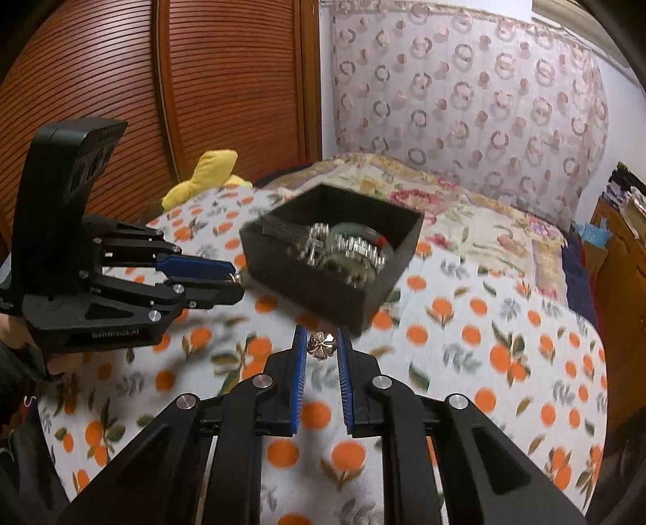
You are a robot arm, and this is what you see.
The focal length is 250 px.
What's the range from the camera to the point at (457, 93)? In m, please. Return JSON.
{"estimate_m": 1.25}

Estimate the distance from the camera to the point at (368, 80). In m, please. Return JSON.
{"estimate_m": 1.56}

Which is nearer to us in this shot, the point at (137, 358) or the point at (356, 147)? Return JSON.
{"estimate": "point at (137, 358)"}

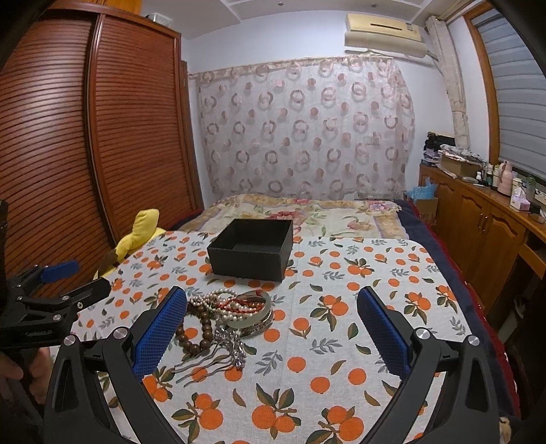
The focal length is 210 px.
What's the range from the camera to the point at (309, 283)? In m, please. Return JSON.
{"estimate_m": 0.33}

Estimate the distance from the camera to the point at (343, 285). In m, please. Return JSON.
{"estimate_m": 0.32}

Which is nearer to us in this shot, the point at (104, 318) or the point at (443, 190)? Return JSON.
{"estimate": "point at (104, 318)"}

